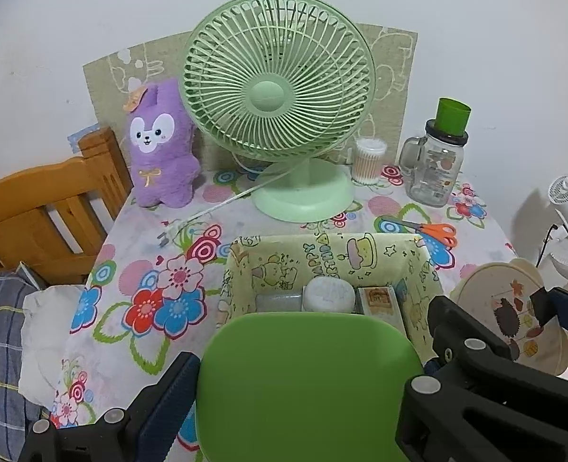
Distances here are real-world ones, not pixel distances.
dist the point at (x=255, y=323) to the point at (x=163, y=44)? 0.505 meters
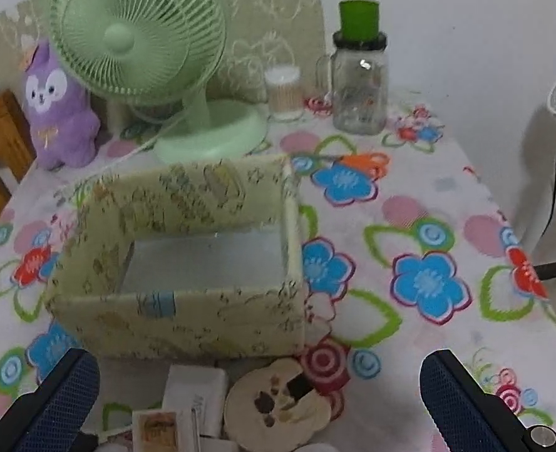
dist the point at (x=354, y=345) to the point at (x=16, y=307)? 0.383 meters
